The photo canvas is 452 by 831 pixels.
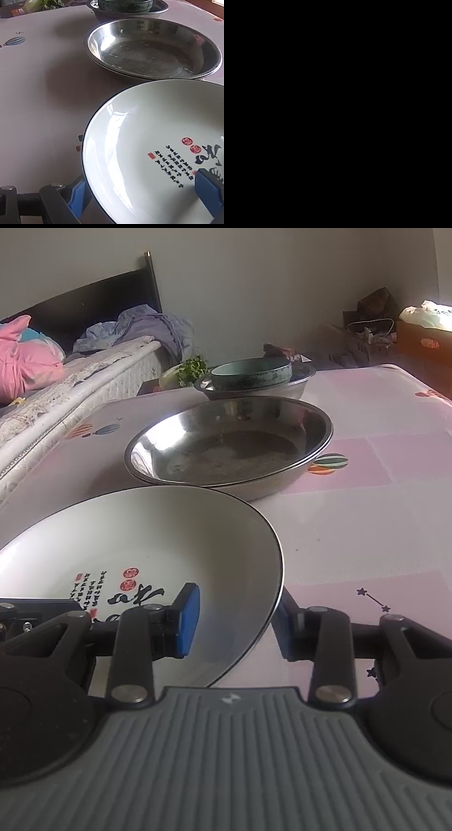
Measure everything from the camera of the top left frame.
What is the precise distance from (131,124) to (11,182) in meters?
0.122

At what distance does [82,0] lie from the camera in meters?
0.781

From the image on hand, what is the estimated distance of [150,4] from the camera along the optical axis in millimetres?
411

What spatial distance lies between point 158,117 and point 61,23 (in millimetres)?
367

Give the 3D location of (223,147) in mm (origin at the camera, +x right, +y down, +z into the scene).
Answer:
(96, 31, 179)

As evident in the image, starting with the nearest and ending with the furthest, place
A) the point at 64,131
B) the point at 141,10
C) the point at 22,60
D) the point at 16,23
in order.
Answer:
the point at 64,131 → the point at 22,60 → the point at 141,10 → the point at 16,23

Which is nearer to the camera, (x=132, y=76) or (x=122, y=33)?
(x=132, y=76)

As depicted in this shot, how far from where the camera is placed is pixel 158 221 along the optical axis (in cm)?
13.3

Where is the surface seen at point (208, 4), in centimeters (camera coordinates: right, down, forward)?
(47.2, -55.9, 99.2)

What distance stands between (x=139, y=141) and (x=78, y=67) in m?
0.185

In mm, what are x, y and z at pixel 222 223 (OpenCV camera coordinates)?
(35, 37, 62)

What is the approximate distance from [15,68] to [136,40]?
202mm

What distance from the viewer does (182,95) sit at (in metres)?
0.209

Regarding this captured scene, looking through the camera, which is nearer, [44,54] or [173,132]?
[173,132]

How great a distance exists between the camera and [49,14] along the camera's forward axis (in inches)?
20.43

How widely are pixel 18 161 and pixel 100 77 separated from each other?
15.7cm

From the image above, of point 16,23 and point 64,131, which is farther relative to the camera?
point 16,23

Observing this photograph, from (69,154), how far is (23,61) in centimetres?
20.7

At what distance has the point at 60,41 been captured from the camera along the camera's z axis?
1.291ft

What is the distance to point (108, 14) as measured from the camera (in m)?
0.395

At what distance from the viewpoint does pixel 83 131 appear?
235 mm

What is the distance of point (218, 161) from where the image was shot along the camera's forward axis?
16.9 cm

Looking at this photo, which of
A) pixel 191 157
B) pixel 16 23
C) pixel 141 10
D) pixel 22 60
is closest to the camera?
pixel 191 157
